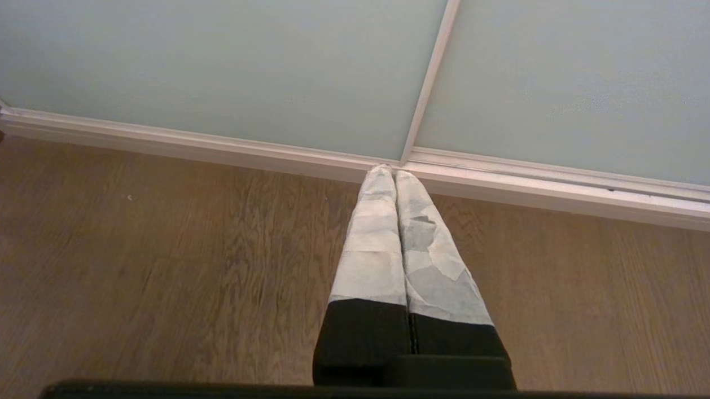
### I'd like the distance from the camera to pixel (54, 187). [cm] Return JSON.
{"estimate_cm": 78.2}

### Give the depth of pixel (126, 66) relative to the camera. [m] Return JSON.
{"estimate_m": 0.606}

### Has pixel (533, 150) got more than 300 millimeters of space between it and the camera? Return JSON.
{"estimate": true}

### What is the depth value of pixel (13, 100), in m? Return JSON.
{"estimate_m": 0.739}

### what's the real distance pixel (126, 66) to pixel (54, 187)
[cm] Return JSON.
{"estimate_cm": 37.6}

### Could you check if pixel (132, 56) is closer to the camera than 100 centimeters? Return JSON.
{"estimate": true}

